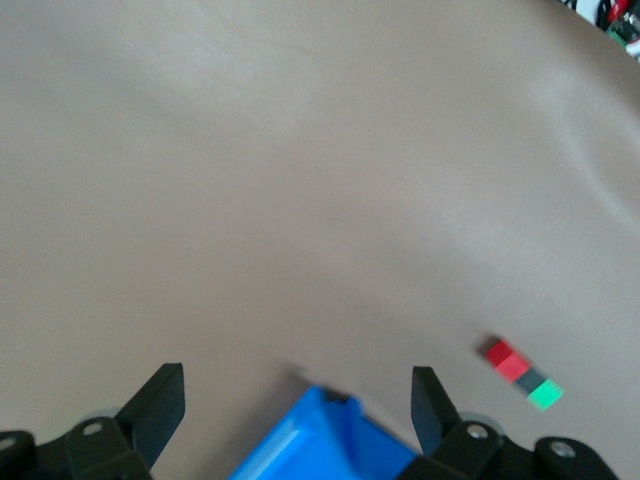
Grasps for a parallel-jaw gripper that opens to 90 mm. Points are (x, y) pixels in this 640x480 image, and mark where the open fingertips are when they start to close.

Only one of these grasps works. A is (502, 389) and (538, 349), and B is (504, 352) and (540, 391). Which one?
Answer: A

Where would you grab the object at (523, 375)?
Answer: [[506, 384], [536, 356]]

